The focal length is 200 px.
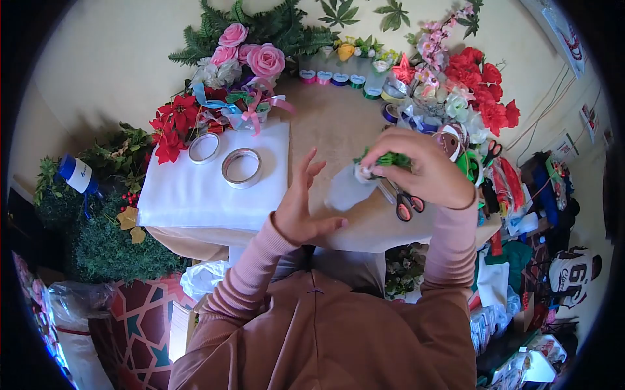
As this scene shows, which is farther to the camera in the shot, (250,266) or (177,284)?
(177,284)

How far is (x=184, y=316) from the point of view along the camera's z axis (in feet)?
1.77

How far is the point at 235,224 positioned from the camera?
1.174ft

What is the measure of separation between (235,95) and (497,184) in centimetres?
109.7

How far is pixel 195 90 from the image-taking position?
352 millimetres

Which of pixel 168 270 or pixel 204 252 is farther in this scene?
pixel 168 270

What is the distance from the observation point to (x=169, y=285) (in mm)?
742

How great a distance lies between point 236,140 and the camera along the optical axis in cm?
43.1

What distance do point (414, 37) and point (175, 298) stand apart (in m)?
1.44

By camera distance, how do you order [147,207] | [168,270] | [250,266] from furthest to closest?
[168,270] → [147,207] → [250,266]

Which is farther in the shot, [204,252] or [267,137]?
[204,252]

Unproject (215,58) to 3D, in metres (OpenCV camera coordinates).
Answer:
(-0.256, -0.352, 0.382)

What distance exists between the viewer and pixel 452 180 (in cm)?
18.2

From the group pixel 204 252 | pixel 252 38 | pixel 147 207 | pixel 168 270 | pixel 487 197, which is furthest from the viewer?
pixel 168 270

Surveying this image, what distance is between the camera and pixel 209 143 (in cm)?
41.2

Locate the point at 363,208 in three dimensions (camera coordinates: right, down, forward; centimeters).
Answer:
(10.1, 2.9, 40.0)

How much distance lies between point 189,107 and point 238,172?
0.21 meters

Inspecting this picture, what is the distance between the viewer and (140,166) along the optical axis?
0.65 metres

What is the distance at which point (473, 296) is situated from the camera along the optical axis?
83.6cm

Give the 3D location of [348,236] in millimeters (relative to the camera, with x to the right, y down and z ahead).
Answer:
(67, 83, 386)

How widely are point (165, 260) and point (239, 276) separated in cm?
66.4

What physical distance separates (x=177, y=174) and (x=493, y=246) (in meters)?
1.21

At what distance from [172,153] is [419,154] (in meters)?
0.50
